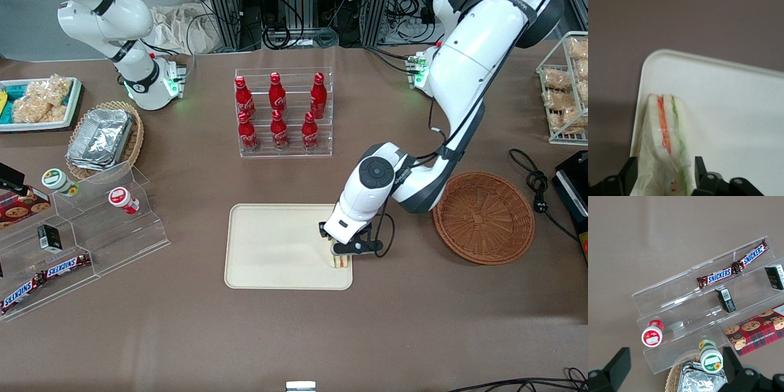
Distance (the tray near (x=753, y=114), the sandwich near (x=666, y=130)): 0.16 meters
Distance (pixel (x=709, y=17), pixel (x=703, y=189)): 0.25 meters
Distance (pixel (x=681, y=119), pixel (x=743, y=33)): 0.18 meters
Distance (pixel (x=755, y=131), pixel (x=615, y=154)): 0.23 meters
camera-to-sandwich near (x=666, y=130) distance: 0.20 meters
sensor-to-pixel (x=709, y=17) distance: 0.26 meters
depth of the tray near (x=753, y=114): 0.27 meters
